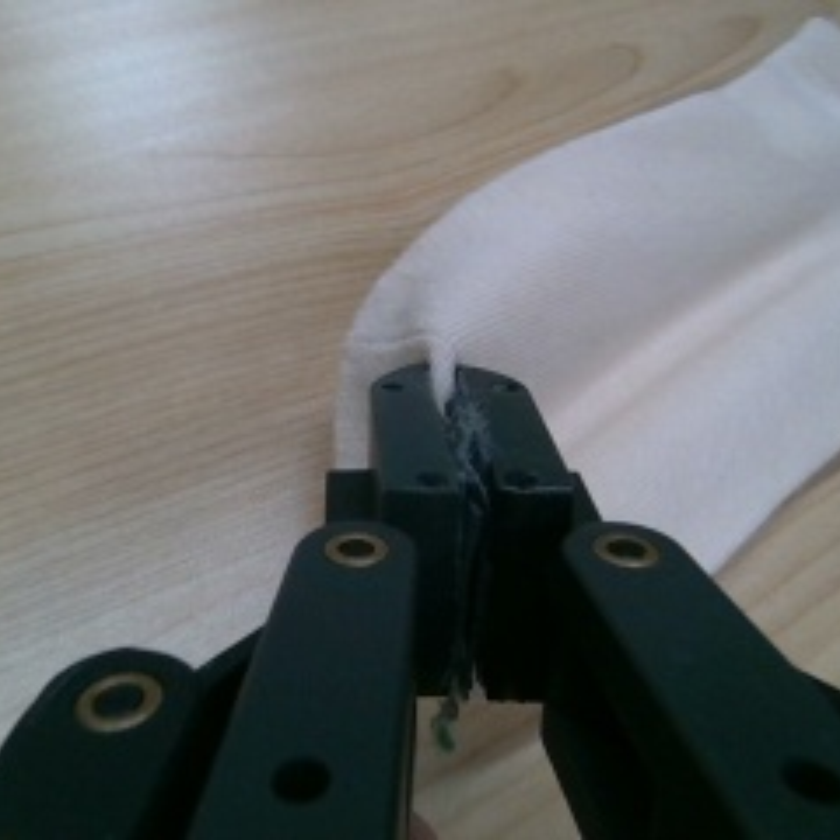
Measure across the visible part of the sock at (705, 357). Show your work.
Physical span ≈ 8.0 cm
Endpoints: (569, 144), (791, 492)
Apparent span = √((791 − 569)² + (492 − 144)²) = 413 px
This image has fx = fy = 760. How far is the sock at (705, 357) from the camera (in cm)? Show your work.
Depth = focal length × physical span ÷ apparent span = 760 × 8.0 ÷ 413 = 14.7 cm
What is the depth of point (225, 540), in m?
0.126
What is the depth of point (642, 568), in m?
0.071
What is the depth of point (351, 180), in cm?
17.3
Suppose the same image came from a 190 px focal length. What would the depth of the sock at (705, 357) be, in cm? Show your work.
Depth = focal length × physical span ÷ apparent span = 190 × 8.0 ÷ 413 = 3.7 cm
